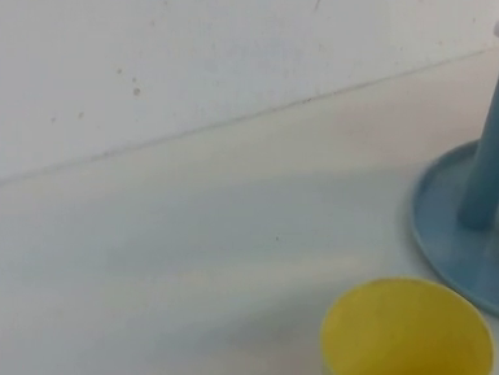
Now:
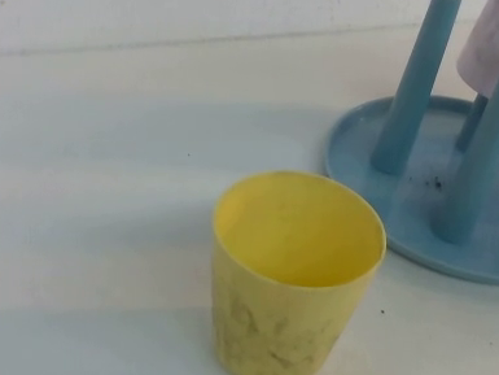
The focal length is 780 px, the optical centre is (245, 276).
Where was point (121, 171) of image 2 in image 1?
[215, 269]
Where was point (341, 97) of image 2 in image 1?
[417, 149]
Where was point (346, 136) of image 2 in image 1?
[429, 193]
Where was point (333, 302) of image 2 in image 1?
out of view
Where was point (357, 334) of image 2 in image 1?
out of view
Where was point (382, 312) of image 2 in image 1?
out of view
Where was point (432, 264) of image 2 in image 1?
out of view
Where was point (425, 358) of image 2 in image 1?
out of view
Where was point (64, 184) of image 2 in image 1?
[164, 292]
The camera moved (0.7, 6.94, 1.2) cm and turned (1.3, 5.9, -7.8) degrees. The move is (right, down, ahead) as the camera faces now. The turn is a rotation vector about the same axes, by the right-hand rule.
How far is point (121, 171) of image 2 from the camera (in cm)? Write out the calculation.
In image 1: (215, 269)
Lens distortion: small
Corrected for the turn = (215, 269) rotated by (-1.3, -5.9, 7.8) degrees = (134, 277)
Disparity in y = 277 - 171 = 106 px
Pixels from centre = 277 - 276 = 1 px
Depth = (focal length * move down - pixels from centre * move ahead) / disparity = (780 * 6.94 - 1 * 1.2) / 106 = (5413.2 - 1.2) / 106 = 5412 / 106 = 51.1 cm
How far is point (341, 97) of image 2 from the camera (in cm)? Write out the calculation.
In image 1: (417, 149)
Lens distortion: small
Corrected for the turn = (417, 149) rotated by (-1.3, -5.9, 7.8) degrees = (348, 188)
Disparity in y = 188 - 97 = 91 px
Pixels from centre = 188 - 276 = -88 px
Depth = (focal length * move down - pixels from centre * move ahead) / disparity = (780 * 6.94 - (-88) * 1.2) / 91 = (5413.2 - (-105.6)) / 91 = 5518.8 / 91 = 60.6 cm
